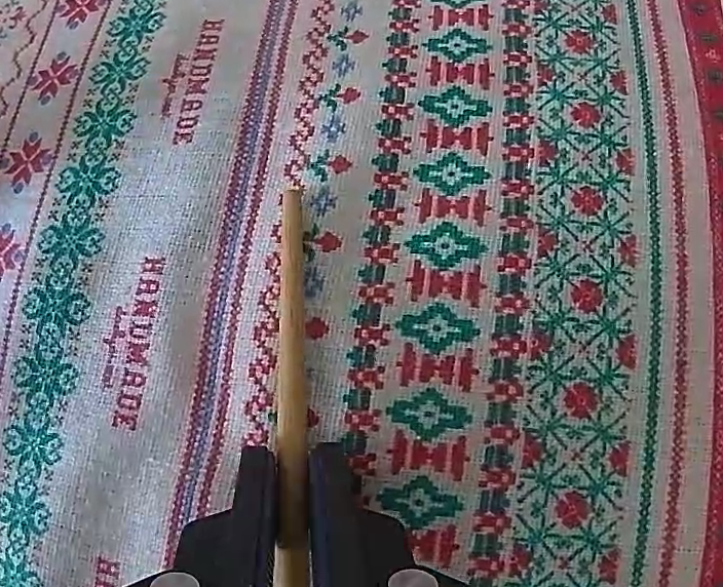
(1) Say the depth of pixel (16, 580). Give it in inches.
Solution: ~5.0 in.
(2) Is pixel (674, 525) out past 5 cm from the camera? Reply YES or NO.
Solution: YES.
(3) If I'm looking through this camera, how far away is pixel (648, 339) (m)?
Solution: ~0.125 m.
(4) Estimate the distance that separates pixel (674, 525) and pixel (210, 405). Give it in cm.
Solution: ~10.2 cm.
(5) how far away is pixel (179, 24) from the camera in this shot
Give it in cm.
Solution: ~16.3 cm.
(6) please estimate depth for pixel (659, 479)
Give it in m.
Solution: ~0.116 m.
